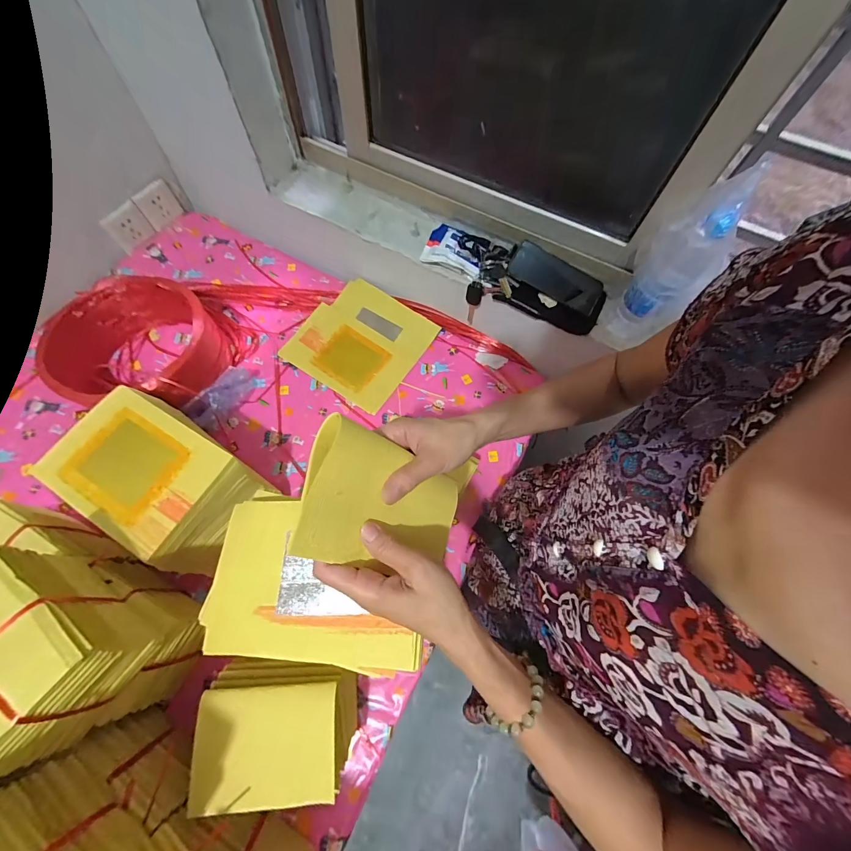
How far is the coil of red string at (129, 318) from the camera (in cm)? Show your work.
Endpoints: (37, 343), (229, 343)
True span ≈ 36.7 cm
Span in the image = 229 − 37 = 192 px
Focal length ≈ 360 px
Depth = focal length × true span ÷ span in the image = 360 × 36.7 ÷ 192 = 68.8 cm
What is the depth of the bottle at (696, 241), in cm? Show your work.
Endpoints: (768, 162), (607, 334)
True span ≈ 34.1 cm
Span in the image = √((768 − 607)² + (334 − 162)²) = 236 px
Depth = focal length × true span ÷ span in the image = 360 × 34.1 ÷ 236 = 52.0 cm
